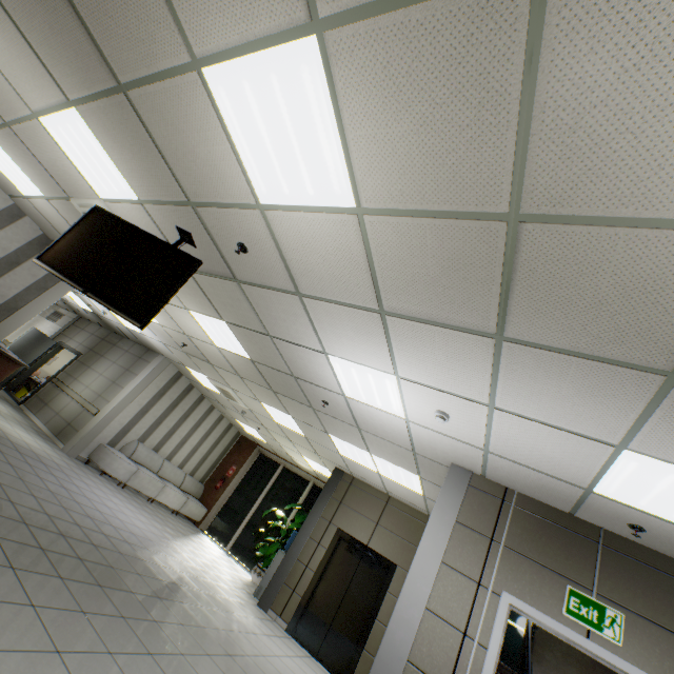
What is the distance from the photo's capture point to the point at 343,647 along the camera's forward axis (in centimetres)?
648

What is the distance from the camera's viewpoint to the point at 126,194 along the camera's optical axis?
13.1 feet

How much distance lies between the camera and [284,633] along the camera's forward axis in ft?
21.6

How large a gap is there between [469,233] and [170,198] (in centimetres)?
310

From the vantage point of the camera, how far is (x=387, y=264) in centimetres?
263

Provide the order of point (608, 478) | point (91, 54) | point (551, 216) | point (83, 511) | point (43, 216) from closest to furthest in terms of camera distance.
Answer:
1. point (551, 216)
2. point (91, 54)
3. point (608, 478)
4. point (83, 511)
5. point (43, 216)

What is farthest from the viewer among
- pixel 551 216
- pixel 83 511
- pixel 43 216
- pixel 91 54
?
pixel 43 216

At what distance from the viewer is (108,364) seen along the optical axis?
34.6ft

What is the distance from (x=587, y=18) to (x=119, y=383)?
37.7 ft

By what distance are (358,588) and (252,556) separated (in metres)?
4.99

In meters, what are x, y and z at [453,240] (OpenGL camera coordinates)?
(0.75, 0.62, -2.17)

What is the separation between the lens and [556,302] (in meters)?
2.11

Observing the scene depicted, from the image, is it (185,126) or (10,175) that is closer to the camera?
(185,126)

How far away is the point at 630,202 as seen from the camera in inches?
61.1

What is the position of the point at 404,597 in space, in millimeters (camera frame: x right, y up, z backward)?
(779, -2988, -3863)

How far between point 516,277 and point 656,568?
3.81m

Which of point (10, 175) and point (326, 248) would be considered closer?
point (326, 248)

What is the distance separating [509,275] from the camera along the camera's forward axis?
216cm

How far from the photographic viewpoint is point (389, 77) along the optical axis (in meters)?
1.69

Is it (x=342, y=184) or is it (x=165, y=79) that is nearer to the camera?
(x=342, y=184)

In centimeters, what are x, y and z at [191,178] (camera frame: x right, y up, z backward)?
(-136, 147, -313)

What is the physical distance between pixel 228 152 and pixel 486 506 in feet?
15.8

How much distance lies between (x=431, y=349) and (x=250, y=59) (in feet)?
8.20
